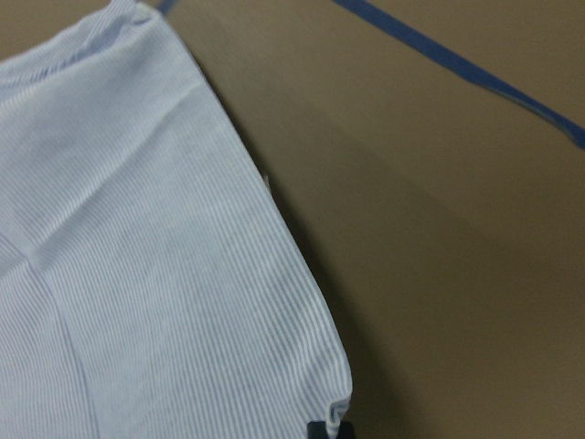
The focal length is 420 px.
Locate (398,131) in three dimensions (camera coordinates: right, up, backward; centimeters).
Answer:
(5.8, 4.9, -23.7)

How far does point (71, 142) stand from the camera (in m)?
0.273

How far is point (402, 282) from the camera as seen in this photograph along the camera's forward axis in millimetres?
229

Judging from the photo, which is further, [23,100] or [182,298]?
[23,100]

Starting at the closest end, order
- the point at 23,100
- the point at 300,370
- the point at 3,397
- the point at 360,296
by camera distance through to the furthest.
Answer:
1. the point at 300,370
2. the point at 360,296
3. the point at 3,397
4. the point at 23,100

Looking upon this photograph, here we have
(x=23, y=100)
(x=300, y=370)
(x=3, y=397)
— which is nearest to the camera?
(x=300, y=370)

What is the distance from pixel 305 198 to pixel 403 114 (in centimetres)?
7.2

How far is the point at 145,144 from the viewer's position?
265 millimetres

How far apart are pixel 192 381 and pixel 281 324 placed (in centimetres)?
6.0

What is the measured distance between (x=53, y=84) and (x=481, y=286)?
292 mm

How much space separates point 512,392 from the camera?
0.696 feet

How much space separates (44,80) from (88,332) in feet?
0.555

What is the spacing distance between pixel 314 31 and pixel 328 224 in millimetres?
117

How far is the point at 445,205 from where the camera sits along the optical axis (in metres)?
0.228

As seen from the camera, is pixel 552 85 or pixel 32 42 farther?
pixel 32 42

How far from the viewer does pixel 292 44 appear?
0.256m

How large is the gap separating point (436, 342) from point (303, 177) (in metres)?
0.116

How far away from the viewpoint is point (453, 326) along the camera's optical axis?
0.221 m

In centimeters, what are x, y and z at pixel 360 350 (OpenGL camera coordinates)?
(3.6, -7.2, -23.0)

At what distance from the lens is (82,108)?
27.4 centimetres

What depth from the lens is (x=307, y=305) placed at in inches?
8.34

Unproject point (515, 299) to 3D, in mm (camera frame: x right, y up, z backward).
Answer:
(113, -42, -216)
